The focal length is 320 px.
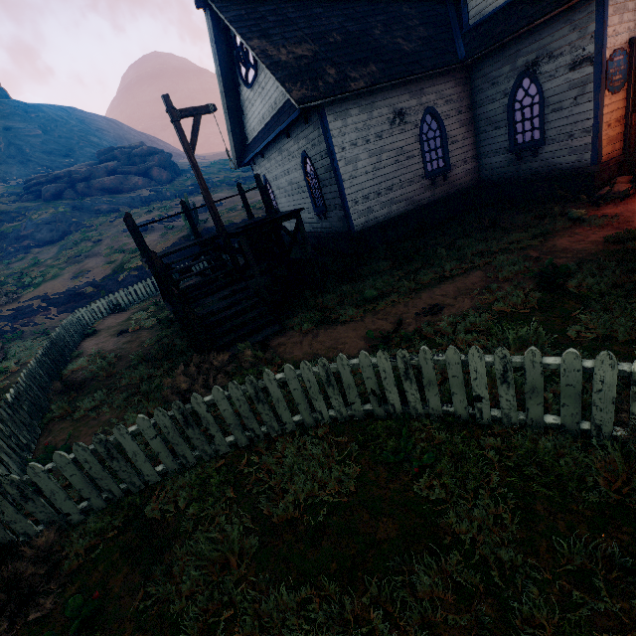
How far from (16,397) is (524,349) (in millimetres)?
9469

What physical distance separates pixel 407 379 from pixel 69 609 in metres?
3.99

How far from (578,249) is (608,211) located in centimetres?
278

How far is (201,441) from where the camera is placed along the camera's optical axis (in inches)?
170

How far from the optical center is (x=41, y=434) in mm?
6664

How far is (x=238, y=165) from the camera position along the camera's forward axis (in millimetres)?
18359

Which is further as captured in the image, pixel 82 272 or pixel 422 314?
pixel 82 272

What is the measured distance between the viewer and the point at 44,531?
3.79 metres

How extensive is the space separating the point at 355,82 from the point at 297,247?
28.0ft

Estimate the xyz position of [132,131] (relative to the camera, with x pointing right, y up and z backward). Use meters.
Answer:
(-41.27, 41.49, -70.81)

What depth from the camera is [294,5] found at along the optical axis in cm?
1145

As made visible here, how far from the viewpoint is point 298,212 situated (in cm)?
830

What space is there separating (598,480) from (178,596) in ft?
12.7

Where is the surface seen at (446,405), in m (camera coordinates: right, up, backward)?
(1.55, -1.06, -3.83)

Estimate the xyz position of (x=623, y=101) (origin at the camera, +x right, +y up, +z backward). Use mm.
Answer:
(8498, 6011, -8844)

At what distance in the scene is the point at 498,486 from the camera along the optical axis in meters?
2.95

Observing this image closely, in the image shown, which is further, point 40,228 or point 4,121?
point 4,121

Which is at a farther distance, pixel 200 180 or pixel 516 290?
pixel 200 180

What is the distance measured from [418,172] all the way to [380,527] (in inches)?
454

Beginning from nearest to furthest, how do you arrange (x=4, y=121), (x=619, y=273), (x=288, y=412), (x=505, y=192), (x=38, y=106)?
(x=288, y=412) → (x=619, y=273) → (x=505, y=192) → (x=4, y=121) → (x=38, y=106)

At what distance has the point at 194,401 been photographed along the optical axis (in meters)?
4.10

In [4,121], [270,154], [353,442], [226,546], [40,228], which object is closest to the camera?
[226,546]

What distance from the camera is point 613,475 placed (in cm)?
273
